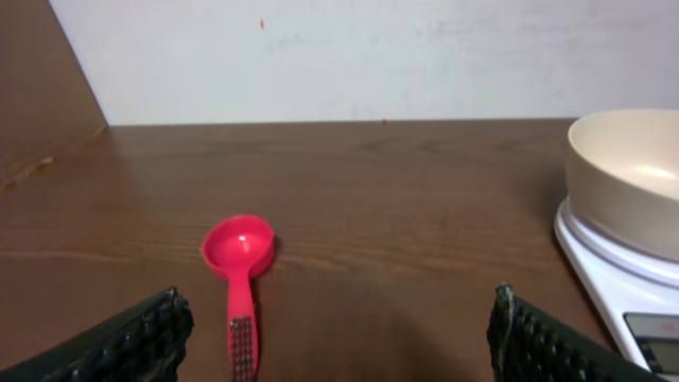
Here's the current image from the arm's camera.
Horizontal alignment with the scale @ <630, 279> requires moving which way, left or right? Right.
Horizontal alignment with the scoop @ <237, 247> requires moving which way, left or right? Left.
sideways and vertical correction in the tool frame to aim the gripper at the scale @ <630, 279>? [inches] The gripper should go 8.8 in right and 4.1 in down.
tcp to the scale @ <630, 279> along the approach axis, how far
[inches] 5.4 in from the fingertips.
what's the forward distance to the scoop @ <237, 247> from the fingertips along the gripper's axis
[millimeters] Close to 212 mm.
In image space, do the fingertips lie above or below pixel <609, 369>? In the shot, the fingertips are above pixel <609, 369>.
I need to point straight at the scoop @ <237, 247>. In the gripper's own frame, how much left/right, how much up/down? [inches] In the gripper's own frame, pointing the fingers straight at the scoop @ <237, 247> calls for a shift of 4.1 in left and 5.1 in down.
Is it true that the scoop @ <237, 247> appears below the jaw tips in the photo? No.
